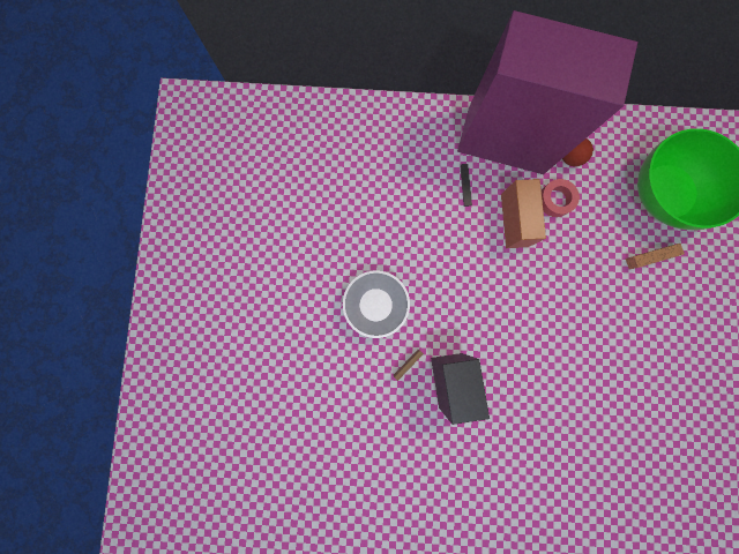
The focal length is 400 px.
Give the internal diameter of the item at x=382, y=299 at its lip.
0.088 m.

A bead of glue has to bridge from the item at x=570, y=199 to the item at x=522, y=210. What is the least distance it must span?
0.023 m.

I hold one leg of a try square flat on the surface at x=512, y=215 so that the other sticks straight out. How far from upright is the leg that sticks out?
90°.

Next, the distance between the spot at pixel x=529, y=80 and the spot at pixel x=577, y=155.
0.210 m.

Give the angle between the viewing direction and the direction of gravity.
7°.

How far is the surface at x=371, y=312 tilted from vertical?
89°.

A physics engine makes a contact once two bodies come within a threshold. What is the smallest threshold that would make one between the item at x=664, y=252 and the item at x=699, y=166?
0.021 m.

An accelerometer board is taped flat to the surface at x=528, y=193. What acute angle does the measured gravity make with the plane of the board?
90°.

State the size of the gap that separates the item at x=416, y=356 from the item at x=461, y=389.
0.016 m.

